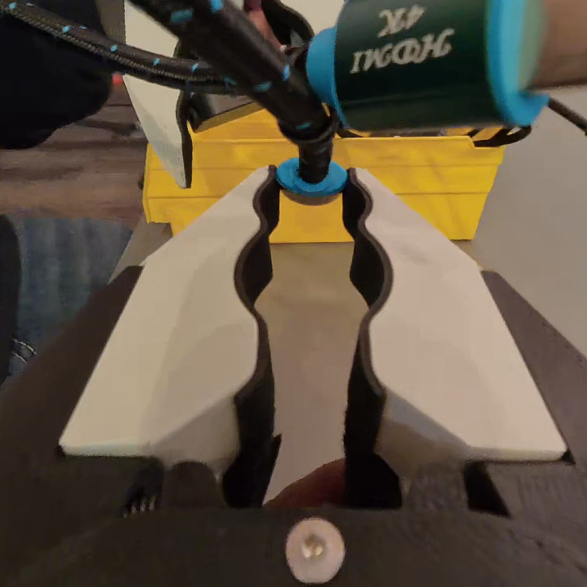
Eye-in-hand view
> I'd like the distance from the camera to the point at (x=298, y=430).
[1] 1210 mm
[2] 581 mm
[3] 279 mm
[3]
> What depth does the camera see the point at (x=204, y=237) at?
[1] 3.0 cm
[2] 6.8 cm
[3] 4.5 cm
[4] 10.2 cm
[4]
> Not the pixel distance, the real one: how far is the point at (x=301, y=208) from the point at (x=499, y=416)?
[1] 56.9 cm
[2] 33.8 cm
[2]
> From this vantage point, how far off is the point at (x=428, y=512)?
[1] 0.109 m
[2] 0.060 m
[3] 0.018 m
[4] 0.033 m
[2]
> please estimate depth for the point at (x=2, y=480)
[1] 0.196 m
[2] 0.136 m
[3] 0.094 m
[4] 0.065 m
[4]
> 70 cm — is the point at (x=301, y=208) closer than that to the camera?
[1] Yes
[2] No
[1]
